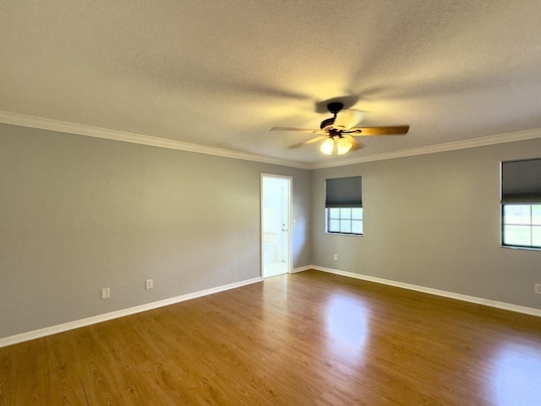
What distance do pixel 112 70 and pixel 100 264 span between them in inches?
97.5

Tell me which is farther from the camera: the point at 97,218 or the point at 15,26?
the point at 97,218

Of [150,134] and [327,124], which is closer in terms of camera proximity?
[327,124]

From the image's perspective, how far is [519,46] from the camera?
5.33ft

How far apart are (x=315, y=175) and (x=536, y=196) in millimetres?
3714

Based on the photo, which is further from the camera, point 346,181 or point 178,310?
point 346,181

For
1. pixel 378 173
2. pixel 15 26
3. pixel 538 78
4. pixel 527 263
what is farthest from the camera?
pixel 378 173

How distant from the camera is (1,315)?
2.85 m

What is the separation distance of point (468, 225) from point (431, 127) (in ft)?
5.67

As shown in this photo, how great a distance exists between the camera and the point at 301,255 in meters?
5.94

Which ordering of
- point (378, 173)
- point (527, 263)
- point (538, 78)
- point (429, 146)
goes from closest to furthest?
point (538, 78) → point (527, 263) → point (429, 146) → point (378, 173)

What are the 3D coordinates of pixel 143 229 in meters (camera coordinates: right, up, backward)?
(-1.79, -0.38, -3.80)

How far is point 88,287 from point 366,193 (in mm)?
4669

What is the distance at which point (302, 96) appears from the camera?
7.80ft

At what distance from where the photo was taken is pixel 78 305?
3274 mm

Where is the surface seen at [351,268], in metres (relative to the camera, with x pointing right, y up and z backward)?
(1.68, -1.35, -5.32)

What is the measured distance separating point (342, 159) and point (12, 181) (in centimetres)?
491

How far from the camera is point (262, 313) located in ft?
11.7

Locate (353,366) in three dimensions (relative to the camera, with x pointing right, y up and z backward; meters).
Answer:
(0.76, -1.49, -2.34)

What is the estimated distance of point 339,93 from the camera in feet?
7.53

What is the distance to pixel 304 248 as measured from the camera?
5999 mm

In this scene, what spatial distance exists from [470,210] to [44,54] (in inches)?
200

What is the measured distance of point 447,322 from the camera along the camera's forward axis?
10.3 feet
